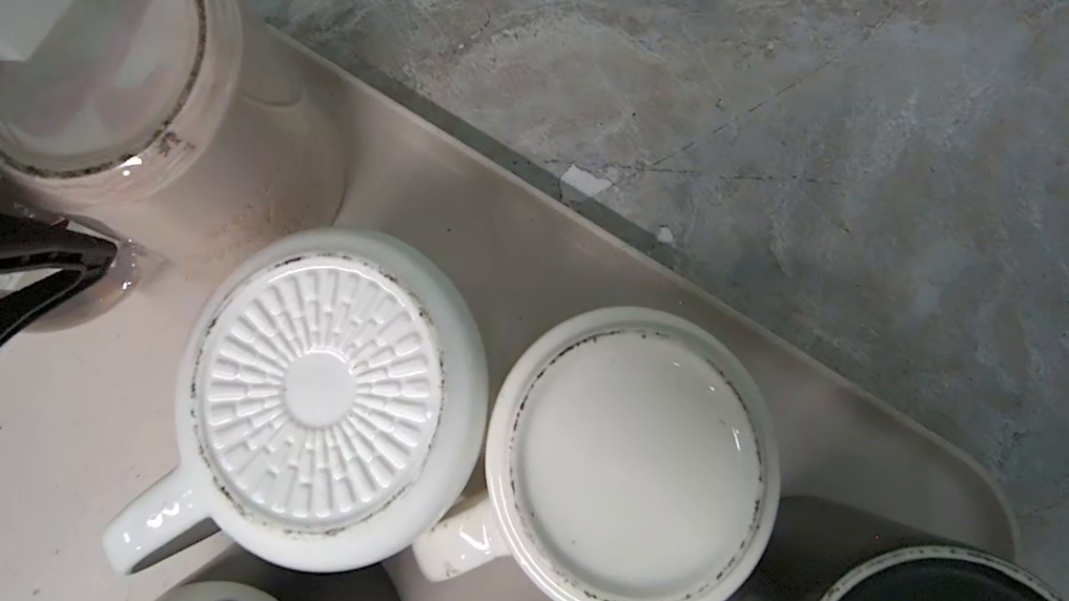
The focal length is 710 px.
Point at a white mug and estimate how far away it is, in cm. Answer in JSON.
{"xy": [631, 464], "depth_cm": 19.5}
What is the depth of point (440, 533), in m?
0.211
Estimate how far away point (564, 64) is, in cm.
31.1
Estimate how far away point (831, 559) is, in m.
0.184
